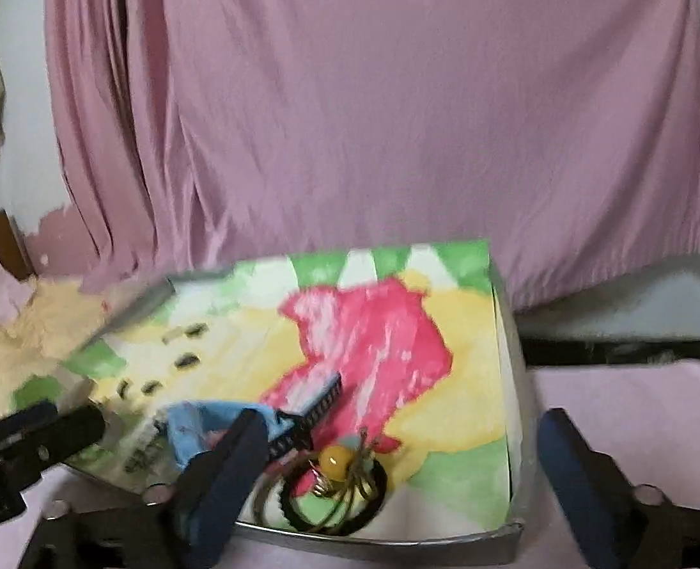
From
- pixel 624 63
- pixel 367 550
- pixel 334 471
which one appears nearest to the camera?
pixel 367 550

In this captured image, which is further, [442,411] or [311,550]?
[442,411]

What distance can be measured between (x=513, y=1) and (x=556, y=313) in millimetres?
871

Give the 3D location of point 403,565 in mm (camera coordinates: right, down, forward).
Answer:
(19, 119, 135)

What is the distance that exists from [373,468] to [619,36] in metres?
1.010

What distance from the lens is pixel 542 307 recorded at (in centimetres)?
103.9

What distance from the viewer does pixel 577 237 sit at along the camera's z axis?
0.805m

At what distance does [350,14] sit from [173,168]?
59.4 cm

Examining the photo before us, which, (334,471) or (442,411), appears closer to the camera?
(334,471)

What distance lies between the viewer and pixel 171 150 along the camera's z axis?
3.106ft

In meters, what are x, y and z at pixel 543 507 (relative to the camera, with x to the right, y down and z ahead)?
(0.087, 0.104, 0.144)

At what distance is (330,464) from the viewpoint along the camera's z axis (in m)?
0.166

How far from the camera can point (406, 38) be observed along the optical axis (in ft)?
2.561

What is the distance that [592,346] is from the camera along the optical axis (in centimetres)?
106.4

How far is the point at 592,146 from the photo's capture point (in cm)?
74.0

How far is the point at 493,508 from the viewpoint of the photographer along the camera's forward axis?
13.9cm

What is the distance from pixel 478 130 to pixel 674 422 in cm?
80.0

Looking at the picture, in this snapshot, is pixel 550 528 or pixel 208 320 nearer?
pixel 550 528

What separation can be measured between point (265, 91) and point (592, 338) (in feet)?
3.865

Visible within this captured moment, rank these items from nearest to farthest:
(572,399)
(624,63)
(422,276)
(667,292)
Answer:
(572,399) → (422,276) → (624,63) → (667,292)

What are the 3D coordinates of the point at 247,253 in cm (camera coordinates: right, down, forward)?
(-24.8, -7.5, 92.9)

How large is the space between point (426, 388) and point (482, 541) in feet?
0.414

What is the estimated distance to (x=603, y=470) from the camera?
0.225ft
